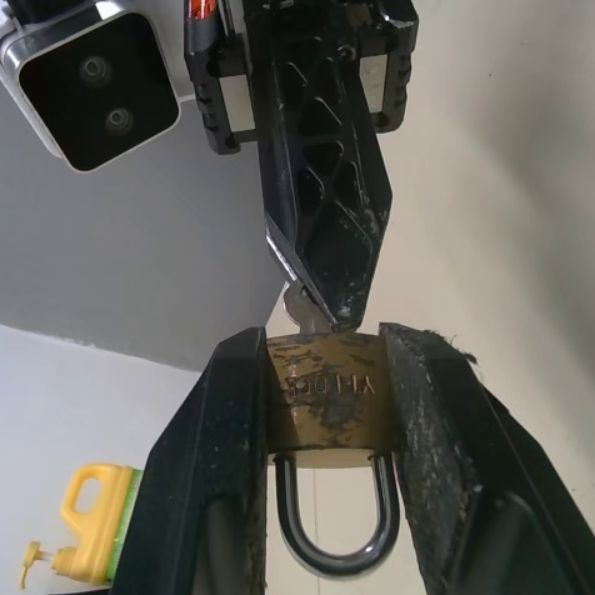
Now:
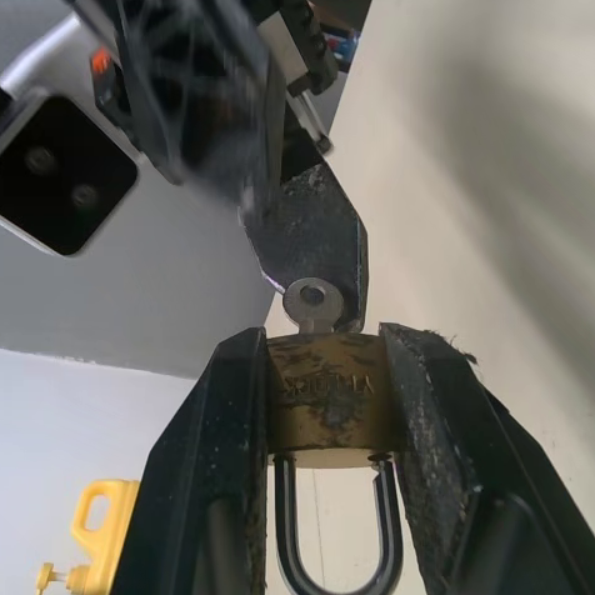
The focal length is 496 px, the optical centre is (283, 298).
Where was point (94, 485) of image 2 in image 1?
[85, 469]
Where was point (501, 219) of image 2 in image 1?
[542, 210]
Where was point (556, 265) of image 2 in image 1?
out of view
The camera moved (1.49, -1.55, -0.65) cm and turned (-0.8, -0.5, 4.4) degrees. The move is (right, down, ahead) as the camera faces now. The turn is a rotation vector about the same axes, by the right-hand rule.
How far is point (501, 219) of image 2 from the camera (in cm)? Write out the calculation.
Match in image 1: (542, 210)
Lens distortion: small
With the camera's turn undone = (542, 210) rotated by (0.8, 0.5, -4.4) degrees = (540, 182)
Disparity in x = 540 − 501 = 39 px
Pixels from centre = 540 − 283 = 257 px
Depth = (focal length × move right − pixels from centre × move ahead) ÷ disparity = (496 × 1.49 − 257 × (-0.65)) ÷ 39 = (739.04 − (-167.05)) ÷ 39 = 906.09 ÷ 39 = 23.2 cm
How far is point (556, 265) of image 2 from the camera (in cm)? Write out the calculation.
Match in image 1: out of view, so can't triangulate
Depth ≈ 18.7 cm
